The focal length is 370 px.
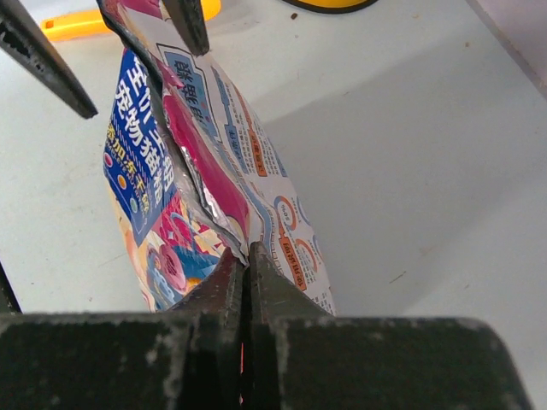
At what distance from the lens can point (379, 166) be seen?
0.470 meters

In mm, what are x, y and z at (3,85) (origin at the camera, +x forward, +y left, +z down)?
(442, 344, -152)

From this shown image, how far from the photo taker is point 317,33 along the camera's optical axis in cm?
50.6

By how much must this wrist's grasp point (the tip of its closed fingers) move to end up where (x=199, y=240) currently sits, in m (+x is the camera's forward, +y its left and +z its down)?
(0.027, 0.025, -0.001)

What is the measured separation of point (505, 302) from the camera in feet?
1.468

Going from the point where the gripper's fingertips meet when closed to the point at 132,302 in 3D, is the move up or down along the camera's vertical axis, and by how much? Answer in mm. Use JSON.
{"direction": "down", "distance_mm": 92}

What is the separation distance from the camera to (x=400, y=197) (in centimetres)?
46.3

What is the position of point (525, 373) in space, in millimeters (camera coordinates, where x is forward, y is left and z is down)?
(431, -283, 191)

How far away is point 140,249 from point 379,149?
0.330 m

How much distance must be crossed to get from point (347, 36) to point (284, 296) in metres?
0.500

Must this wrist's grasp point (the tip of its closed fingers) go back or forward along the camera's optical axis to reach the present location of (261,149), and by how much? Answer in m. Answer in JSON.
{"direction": "forward", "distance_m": 0.096}

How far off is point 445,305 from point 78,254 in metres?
0.429

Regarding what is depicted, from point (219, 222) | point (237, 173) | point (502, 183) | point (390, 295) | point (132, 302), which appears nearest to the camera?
point (219, 222)

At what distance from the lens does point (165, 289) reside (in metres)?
0.247

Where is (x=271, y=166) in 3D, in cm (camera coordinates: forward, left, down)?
(24.9, 0.2, -2.6)

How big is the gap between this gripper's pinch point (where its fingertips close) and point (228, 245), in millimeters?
27

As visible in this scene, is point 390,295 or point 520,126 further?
point 520,126

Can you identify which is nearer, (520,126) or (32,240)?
(32,240)

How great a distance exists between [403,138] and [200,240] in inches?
14.99

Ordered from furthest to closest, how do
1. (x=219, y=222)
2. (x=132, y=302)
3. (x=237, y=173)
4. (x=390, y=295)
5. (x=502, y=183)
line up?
(x=502, y=183)
(x=390, y=295)
(x=132, y=302)
(x=237, y=173)
(x=219, y=222)

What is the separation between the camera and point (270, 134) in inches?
18.23

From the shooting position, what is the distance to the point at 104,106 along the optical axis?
0.449 m

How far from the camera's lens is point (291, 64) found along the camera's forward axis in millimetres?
490

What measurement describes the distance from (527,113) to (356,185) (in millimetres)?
262

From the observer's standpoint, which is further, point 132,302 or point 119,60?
point 119,60

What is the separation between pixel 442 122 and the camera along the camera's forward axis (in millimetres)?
494

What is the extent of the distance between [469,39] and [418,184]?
0.233 metres
